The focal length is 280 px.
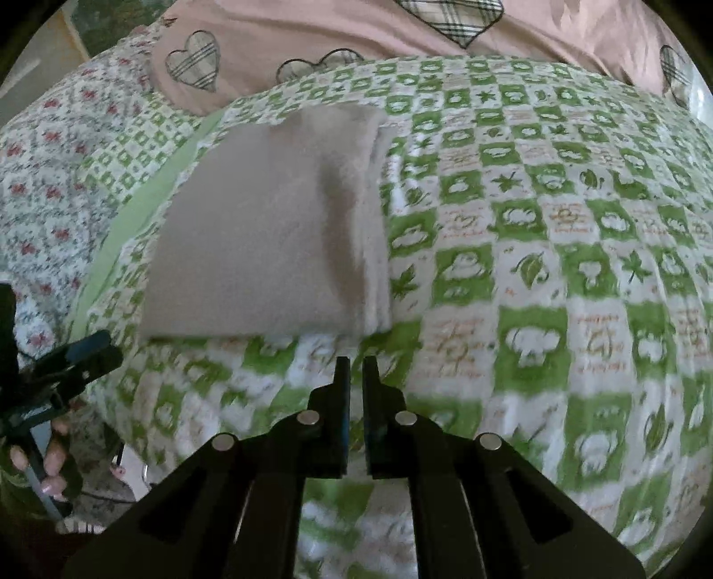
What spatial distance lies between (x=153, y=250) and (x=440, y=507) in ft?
1.379

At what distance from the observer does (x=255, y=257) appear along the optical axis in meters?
0.184

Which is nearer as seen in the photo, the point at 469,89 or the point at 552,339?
the point at 552,339

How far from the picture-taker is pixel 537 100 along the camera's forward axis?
0.232m

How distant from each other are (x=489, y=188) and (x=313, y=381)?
19.9 centimetres

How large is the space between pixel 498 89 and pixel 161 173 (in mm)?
709

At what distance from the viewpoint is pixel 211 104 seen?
53.9 centimetres

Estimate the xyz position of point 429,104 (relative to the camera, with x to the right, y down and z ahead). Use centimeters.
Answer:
(10.0, -26.2, 30.0)

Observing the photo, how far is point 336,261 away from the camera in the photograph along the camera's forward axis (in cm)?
16.2

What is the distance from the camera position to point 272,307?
0.166m

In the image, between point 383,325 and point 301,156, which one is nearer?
point 383,325

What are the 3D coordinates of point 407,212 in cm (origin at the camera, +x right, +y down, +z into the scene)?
(4.3, -7.1, 22.1)

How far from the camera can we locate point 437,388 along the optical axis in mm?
130

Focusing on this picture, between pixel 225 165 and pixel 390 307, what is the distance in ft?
0.779

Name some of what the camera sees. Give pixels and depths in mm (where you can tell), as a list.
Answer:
- folded grey cloth [267,232]: 188 mm
- flowery bedcover [58,177]

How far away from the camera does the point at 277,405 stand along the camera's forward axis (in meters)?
0.164

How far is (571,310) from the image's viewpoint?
11.5 centimetres
